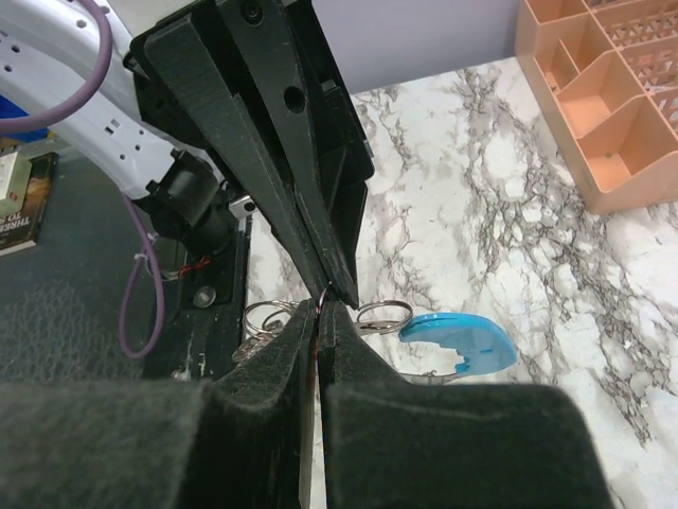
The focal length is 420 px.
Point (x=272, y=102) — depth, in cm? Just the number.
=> 15.0
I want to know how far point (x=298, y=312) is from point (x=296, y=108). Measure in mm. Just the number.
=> 76
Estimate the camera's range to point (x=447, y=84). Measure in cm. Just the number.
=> 64.1
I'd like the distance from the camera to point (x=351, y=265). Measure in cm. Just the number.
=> 17.2
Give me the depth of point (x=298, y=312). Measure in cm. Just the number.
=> 12.7
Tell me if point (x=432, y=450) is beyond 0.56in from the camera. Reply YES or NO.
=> YES
